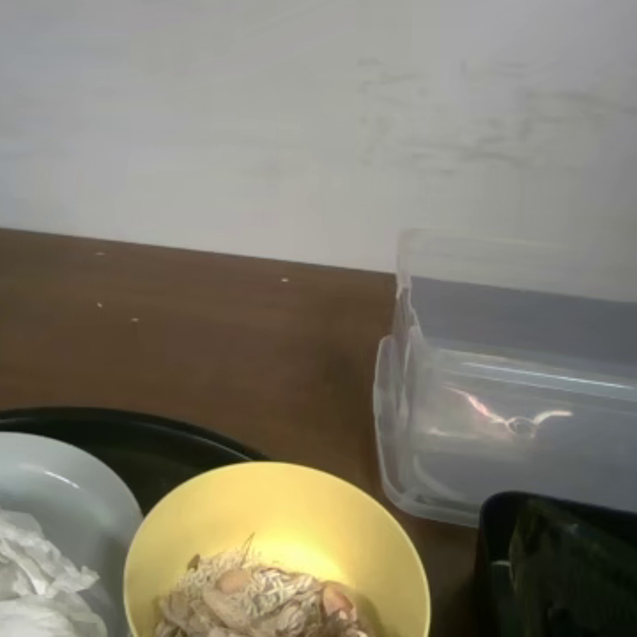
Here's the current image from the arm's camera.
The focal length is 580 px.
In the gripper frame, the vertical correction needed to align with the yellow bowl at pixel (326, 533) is 13.1 cm down.
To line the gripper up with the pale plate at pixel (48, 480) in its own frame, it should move 10.6 cm left and 14.3 cm down.
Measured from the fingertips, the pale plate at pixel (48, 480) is 25.2 cm away.
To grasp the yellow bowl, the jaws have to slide right.
